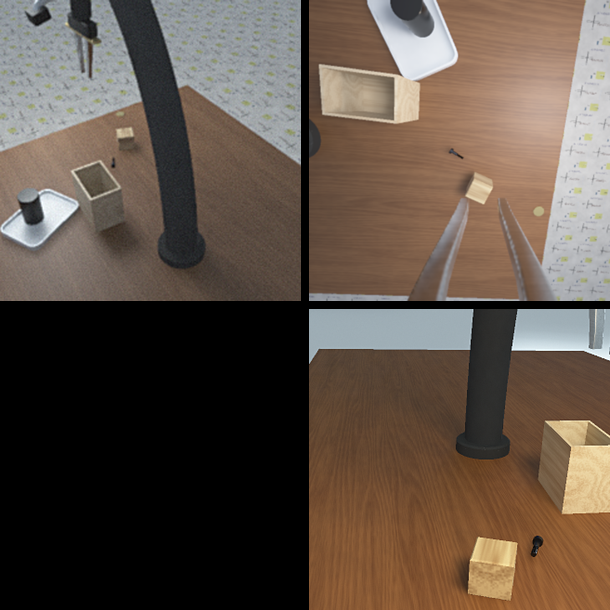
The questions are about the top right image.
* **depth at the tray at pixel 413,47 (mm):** 337
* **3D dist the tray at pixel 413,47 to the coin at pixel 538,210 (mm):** 392
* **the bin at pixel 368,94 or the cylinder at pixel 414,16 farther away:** bin
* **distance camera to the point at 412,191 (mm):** 403
